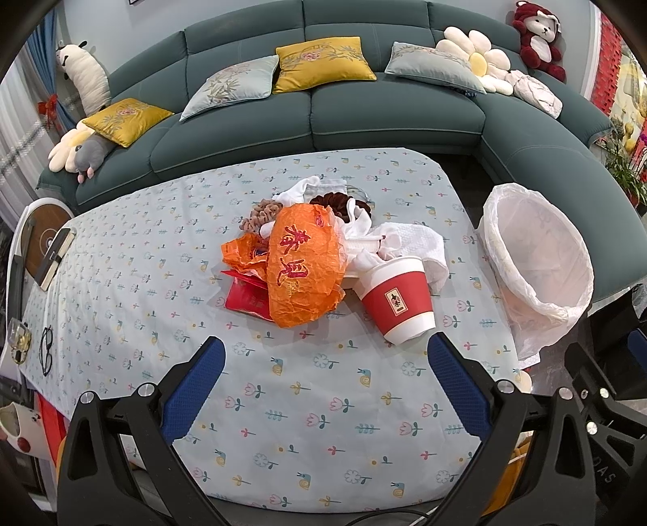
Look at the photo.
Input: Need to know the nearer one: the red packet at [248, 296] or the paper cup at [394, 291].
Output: paper cup
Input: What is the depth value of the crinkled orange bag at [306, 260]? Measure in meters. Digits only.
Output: 0.249
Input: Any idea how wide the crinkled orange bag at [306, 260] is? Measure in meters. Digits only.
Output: 0.084
